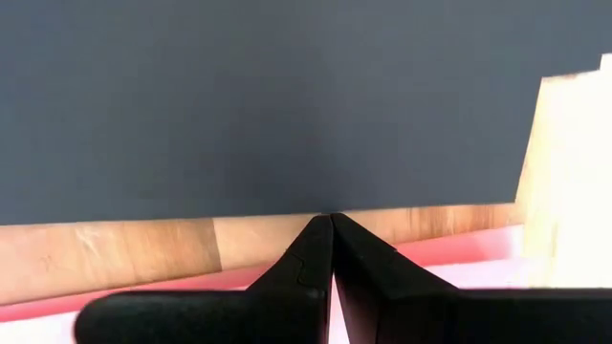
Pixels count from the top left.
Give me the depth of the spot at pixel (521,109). About 0.110 m.
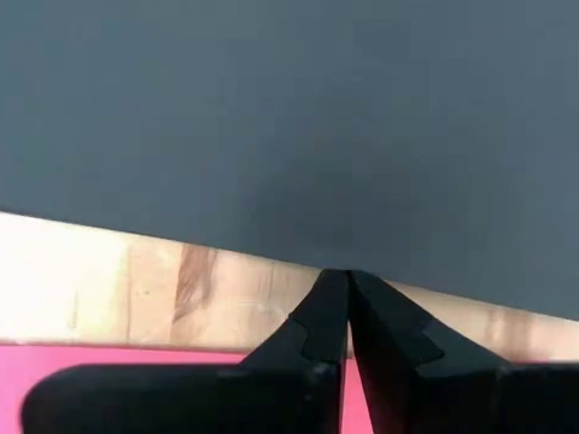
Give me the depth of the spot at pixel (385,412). About 0.073 m.
